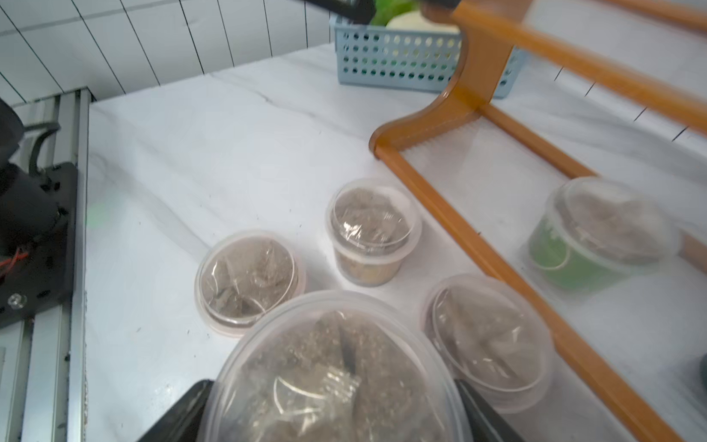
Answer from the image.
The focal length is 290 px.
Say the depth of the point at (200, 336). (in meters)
In this image, the depth of the point at (200, 336) is roughly 0.235 meters.
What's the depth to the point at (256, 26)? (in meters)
Relative to the camera, the point at (256, 26) sits at a depth of 0.549 meters.
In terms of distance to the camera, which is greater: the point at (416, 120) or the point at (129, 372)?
From the camera's viewpoint, the farther of the point at (416, 120) and the point at (129, 372) is the point at (416, 120).
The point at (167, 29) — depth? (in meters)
The depth at the point at (167, 29) is 0.478 meters.
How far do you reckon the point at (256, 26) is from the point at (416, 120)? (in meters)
The distance of the point at (256, 26) from the point at (416, 120) is about 0.391 meters.
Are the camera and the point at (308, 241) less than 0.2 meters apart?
no
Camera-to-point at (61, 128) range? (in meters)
The camera's distance to the point at (61, 128) comes out to 0.406 meters.
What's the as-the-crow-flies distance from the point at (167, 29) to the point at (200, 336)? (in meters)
The Euclidean distance from the point at (167, 29) to the point at (200, 336) measures 0.502 meters.
